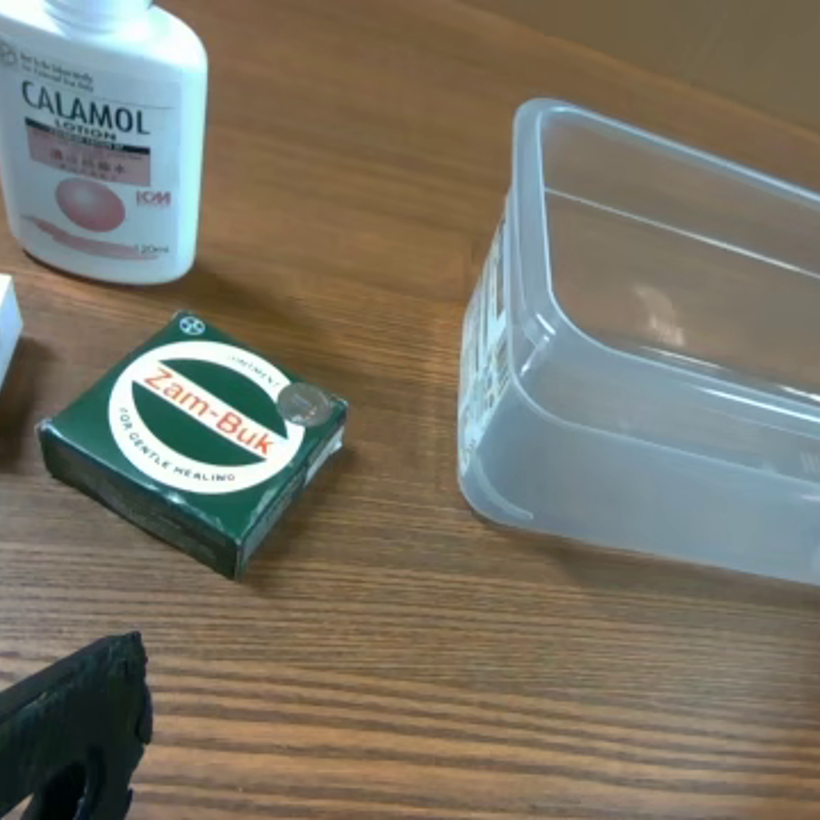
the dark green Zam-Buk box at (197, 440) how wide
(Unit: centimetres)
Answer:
6.5 centimetres
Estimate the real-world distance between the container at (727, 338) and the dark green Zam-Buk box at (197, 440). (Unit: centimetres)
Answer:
24.9 centimetres
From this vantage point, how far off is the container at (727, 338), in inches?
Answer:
14.2 inches
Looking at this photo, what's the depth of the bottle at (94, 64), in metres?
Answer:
0.207 metres
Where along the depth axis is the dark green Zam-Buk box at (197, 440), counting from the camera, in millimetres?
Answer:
216 millimetres
